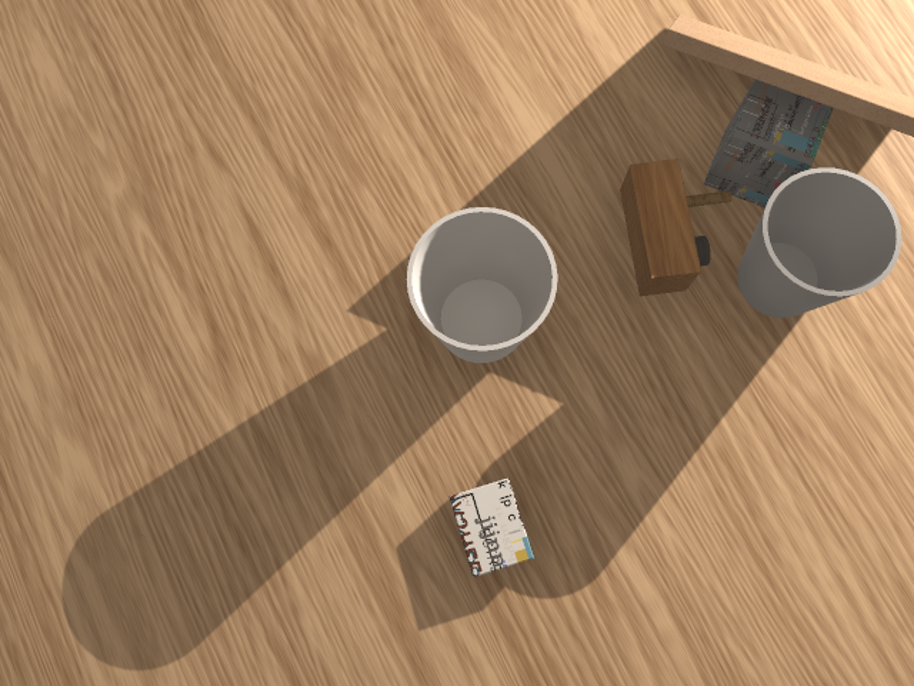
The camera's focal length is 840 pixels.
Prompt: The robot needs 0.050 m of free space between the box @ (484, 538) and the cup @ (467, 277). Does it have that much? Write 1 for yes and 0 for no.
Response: 1

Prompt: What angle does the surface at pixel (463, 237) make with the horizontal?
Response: 81 degrees.

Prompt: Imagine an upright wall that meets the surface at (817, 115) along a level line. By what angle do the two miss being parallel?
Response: 90 degrees.

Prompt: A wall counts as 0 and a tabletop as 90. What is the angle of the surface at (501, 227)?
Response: 8 degrees.

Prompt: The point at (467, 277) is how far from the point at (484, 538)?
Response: 0.175 m.

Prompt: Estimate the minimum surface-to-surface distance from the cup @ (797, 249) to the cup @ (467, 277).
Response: 0.124 m.

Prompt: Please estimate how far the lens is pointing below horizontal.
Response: 76 degrees.

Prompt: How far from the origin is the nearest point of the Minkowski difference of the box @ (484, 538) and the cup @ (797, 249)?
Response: 0.202 m.

